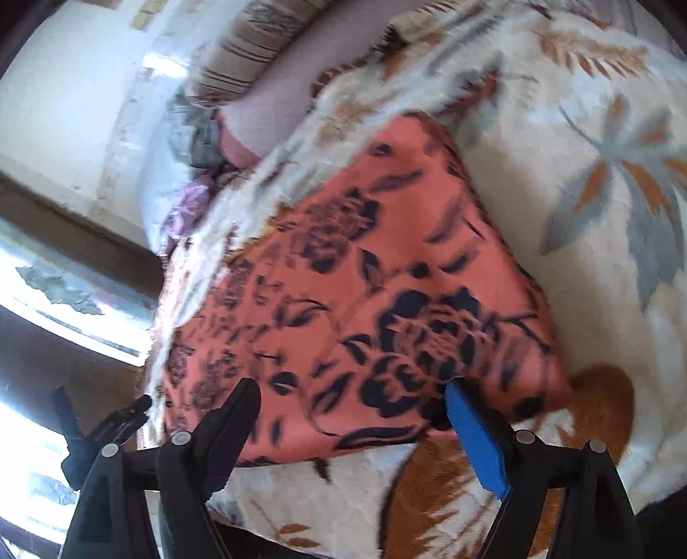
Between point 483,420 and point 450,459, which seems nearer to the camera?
point 483,420

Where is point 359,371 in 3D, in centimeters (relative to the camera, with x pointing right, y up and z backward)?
(0.8, -4.5, -13.0)

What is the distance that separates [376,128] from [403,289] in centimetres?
24.4

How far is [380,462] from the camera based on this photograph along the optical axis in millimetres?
123

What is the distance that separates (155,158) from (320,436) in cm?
107.8

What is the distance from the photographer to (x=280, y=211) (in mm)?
321

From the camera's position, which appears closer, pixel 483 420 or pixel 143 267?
pixel 483 420

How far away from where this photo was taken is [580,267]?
0.309 feet

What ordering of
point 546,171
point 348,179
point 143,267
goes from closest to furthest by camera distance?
point 546,171 → point 348,179 → point 143,267

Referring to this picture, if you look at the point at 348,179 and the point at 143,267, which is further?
the point at 143,267

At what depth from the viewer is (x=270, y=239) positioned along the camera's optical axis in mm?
298

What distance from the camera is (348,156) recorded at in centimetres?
31.2

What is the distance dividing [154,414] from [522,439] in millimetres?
660

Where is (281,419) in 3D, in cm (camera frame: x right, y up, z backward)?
(-3.7, -8.1, -14.6)

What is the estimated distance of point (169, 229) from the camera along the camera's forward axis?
2.511 feet

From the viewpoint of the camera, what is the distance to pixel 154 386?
0.54m

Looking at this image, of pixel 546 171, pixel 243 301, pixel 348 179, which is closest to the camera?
pixel 546 171

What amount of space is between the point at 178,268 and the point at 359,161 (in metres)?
0.78

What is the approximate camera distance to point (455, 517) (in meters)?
0.09

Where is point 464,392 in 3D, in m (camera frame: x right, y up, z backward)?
(0.044, -0.041, -0.089)

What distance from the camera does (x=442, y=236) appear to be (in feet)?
0.44

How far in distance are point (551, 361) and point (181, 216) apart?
2.745 feet
